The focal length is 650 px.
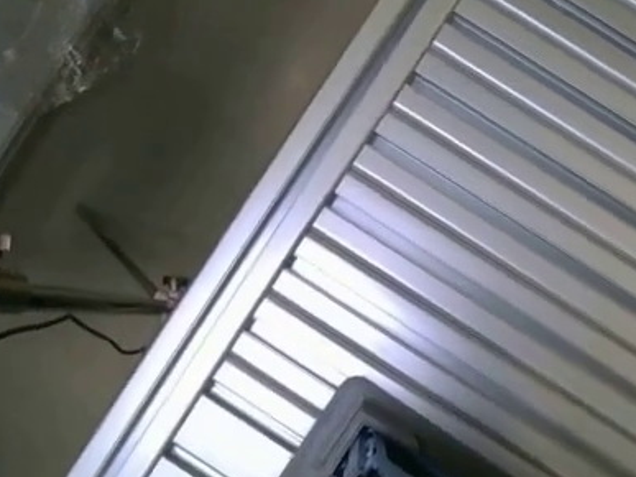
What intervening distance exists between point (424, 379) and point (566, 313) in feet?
0.271

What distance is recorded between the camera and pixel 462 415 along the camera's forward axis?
0.326m

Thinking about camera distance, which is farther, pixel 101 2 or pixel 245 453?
pixel 101 2

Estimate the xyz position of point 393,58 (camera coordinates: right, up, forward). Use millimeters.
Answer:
(42, 97, 362)

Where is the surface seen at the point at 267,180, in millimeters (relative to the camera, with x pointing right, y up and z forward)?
(-27, 31, 357)

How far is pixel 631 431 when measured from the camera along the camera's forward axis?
12.48 inches

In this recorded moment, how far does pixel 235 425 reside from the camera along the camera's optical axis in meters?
0.338

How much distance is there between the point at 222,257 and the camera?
35.3 centimetres

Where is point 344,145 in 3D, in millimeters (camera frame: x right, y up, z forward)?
(15, 49, 356)

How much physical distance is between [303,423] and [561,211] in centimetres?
17.7

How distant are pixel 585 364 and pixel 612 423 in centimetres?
3.4

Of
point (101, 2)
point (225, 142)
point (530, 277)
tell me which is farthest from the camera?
point (225, 142)

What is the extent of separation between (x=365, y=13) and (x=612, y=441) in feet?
3.551

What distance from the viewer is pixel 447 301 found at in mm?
337

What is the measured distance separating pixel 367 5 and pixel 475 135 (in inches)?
38.95

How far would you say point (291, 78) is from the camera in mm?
1251

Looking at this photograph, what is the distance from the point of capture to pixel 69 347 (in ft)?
4.000

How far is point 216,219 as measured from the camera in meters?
1.219

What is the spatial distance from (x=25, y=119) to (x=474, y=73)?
0.981m

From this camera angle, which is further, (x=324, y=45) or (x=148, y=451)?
(x=324, y=45)

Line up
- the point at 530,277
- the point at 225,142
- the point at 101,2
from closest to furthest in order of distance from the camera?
the point at 530,277 < the point at 101,2 < the point at 225,142

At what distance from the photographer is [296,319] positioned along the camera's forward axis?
34.5 centimetres
